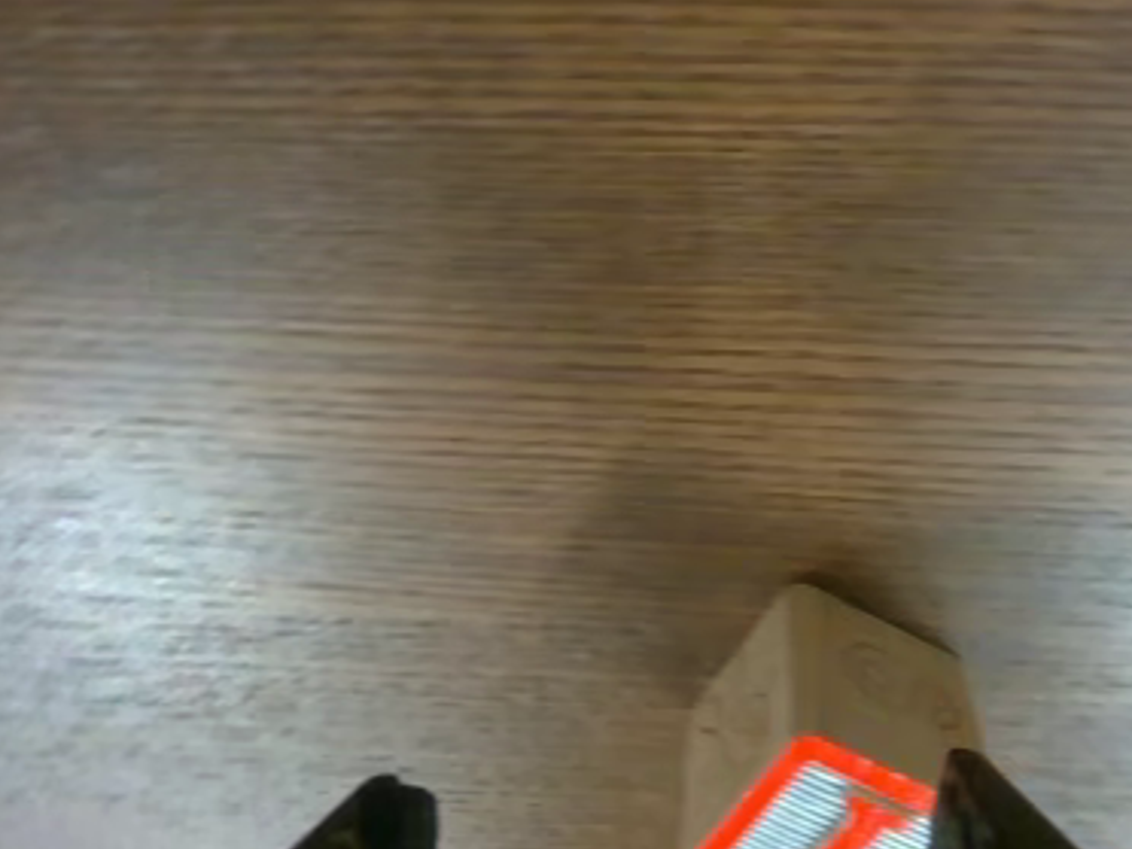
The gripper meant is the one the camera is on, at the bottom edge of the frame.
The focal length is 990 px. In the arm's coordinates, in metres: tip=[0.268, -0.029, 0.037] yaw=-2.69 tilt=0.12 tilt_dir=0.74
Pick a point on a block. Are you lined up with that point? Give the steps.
Block: pixel (832, 716)
Spot straight below the gripper: (679, 556)
Error right in the image ≈ 0.020 m
Error up in the image ≈ -0.006 m
Image right, in the arm's axes = (cos(yaw), sin(yaw)) = (cos(-2.69), sin(-2.69)) = (-0.900, -0.436)
Image up, in the arm's axes = (-sin(yaw), cos(yaw)) = (0.436, -0.900)
Move = error right * image right + error up * image up = 0.020 * (-0.900, -0.436) + (-0.006) * (0.436, -0.900) = (-0.021, -0.003) m
Goal = tip + move = (0.268, -0.029) + (-0.021, -0.003) = (0.247, -0.032) m
Length of the move = sqrt((-0.021)^2 + (-0.003)^2) = 0.021 m
Lined up (within 0.02 m)? 0.021 >= 0.02, so no
